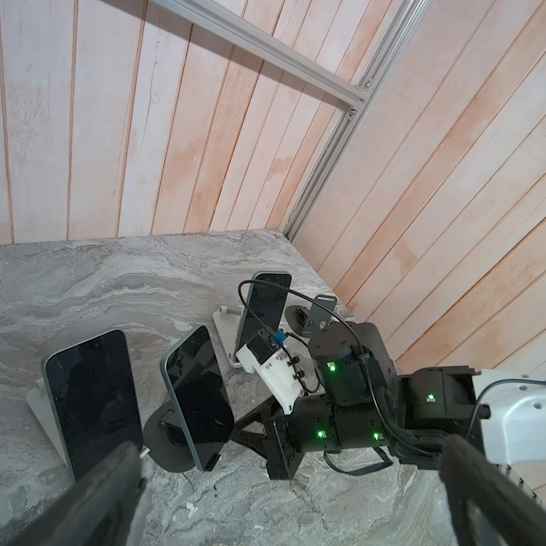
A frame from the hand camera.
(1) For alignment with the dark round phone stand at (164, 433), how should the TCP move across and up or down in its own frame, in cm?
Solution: Left: 15.5 cm / down: 24.3 cm.
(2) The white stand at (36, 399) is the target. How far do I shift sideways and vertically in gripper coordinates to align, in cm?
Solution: Left: 28.0 cm / down: 17.4 cm.
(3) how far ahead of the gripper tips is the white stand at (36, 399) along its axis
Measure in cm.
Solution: Approx. 19.2 cm.
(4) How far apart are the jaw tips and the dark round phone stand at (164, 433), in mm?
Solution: Approx. 353 mm.
